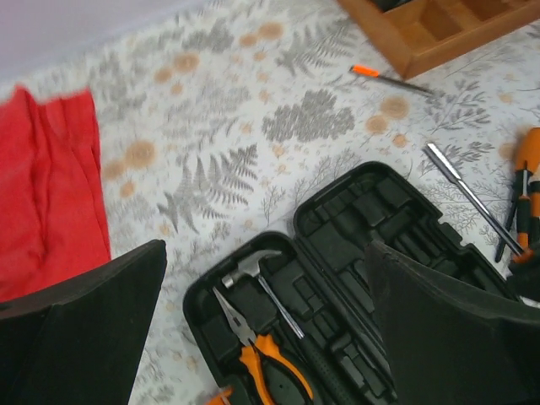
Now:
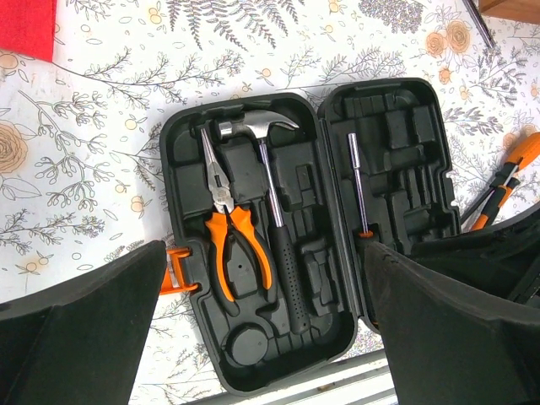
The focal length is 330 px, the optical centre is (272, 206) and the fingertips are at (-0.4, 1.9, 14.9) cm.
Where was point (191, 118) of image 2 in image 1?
[203, 285]
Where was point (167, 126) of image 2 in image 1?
[185, 300]
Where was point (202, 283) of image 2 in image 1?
out of view
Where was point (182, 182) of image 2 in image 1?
[209, 334]
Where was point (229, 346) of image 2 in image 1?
out of view
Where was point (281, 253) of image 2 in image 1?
[313, 360]
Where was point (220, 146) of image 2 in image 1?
[230, 294]
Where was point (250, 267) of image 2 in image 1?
[290, 384]
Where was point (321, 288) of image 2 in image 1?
[366, 380]
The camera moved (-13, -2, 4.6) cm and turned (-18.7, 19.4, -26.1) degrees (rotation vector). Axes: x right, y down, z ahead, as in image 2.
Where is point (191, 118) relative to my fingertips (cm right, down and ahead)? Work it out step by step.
Same point in image 1: (203, 285)
Lens distortion: small
With the camera's turn undone = (203, 285) rotated by (18.7, -19.4, 26.1) degrees = (69, 110)
Parallax in x = 69 - 191 = -122 px
Pixels from centre = 69 - 272 = -203 px
Depth = (focal length * move right - pixels from centre * move ahead) / parallax = (330 * (-13) - (-203) * 4.6) / (-122) = (-4290 - (-933.8)) / (-122) = -3356.2 / (-122) = 27.5 cm
Right of the camera = (x - centre x) * depth / focal length = (191 - 272) * 27.5 / 330 = -6.8 cm
Down from the camera = (y - centre y) * depth / focal length = (118 - 206) * 27.5 / 330 = -7.3 cm
From the fingertips = (right, down, depth) - fingertips = (-6.8, -7.3, 27.5) - (-0.4, 1.9, 14.9) = (-6.4, -9.2, 12.6) cm
Between the fingers? no
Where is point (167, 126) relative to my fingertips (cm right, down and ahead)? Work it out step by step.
Same point in image 1: (185, 300)
Lens distortion: small
With the camera's turn undone = (185, 300) rotated by (18.7, -19.4, 26.1) degrees = (40, 116)
Parallax in x = 40 - 167 = -127 px
Pixels from centre = 40 - 272 = -232 px
Depth = (focal length * move right - pixels from centre * move ahead) / parallax = (330 * (-13) - (-232) * 4.6) / (-127) = (-4290 - (-1067.2)) / (-127) = -3222.8 / (-127) = 25.4 cm
Right of the camera = (x - centre x) * depth / focal length = (167 - 272) * 25.4 / 330 = -8.1 cm
Down from the camera = (y - centre y) * depth / focal length = (126 - 206) * 25.4 / 330 = -6.2 cm
From the fingertips = (right, down, depth) - fingertips = (-8.1, -6.2, 25.4) - (-0.4, 1.9, 14.9) = (-7.7, -8.1, 10.5) cm
Between the fingers? no
